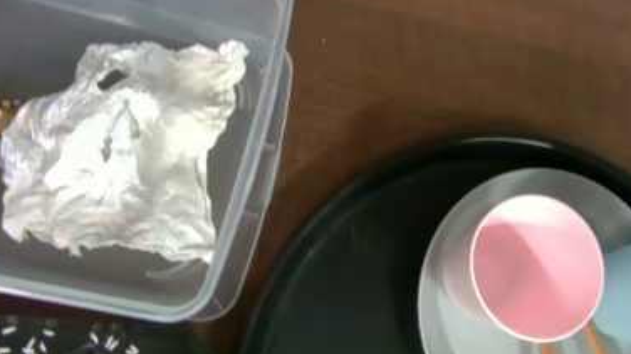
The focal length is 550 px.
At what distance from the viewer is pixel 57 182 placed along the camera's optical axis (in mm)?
303

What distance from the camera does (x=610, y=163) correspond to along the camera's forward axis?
372 millimetres

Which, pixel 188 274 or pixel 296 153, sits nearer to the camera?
pixel 188 274

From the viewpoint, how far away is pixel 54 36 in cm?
37.1

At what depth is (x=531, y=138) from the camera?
1.215 ft

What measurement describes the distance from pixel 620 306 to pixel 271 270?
0.695 feet

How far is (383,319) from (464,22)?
23.2cm

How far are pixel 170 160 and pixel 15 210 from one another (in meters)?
0.08

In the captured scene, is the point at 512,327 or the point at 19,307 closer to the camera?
the point at 512,327

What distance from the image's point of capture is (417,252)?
36.2cm

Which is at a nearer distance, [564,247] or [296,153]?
[564,247]

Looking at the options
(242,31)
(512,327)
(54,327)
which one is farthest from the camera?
(242,31)

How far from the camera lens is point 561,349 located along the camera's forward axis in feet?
1.16

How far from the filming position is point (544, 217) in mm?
287

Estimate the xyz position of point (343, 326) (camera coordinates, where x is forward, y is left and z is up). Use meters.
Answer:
(0.347, -0.019, -0.095)

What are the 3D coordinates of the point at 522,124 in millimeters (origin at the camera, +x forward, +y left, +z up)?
(397, -157, 39)

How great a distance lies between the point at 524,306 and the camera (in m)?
0.28

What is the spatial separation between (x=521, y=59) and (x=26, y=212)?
1.142ft

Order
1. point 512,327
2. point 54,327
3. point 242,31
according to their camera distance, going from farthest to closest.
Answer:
point 242,31 > point 54,327 > point 512,327

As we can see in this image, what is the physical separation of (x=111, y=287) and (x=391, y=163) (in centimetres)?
18.6

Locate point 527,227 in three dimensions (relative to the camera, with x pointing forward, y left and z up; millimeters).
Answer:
(290, -118, -28)

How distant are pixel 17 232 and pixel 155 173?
0.08m

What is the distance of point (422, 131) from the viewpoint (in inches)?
15.25
